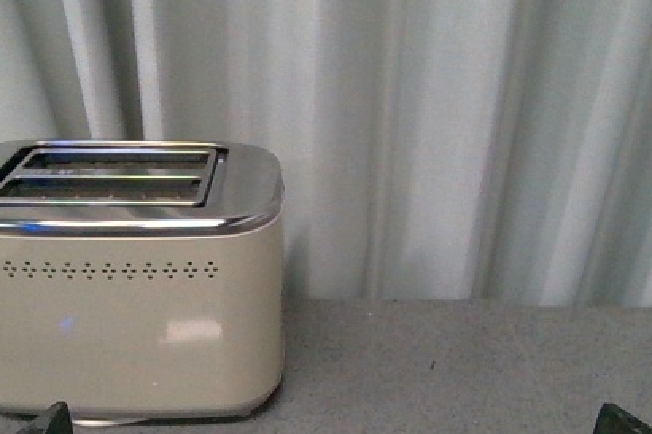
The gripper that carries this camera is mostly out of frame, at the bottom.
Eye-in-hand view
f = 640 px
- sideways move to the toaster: Left: 0.108 m
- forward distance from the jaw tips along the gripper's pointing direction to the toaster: 0.283 m
